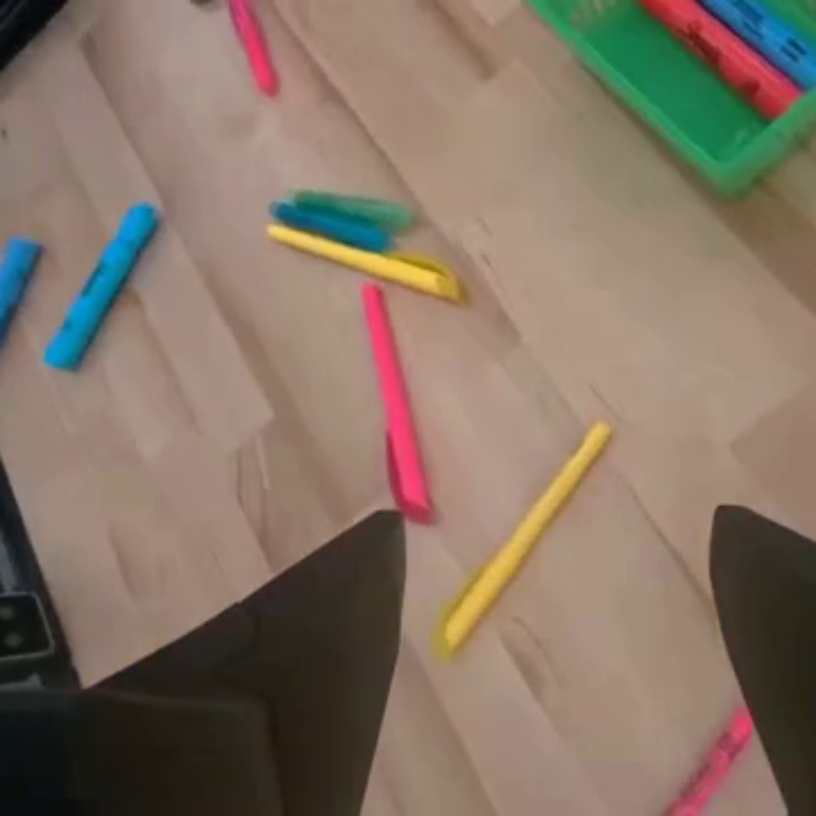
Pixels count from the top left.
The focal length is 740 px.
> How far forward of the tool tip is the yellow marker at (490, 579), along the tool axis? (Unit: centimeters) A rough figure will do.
approximately 20 centimeters
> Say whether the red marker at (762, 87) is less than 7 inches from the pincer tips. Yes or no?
no
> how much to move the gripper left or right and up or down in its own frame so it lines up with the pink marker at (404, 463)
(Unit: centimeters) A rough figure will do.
6 centimeters to the left, 10 centimeters down
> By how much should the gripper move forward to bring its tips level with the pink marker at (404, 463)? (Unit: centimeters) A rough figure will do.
approximately 25 centimeters
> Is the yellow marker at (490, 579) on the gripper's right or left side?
left
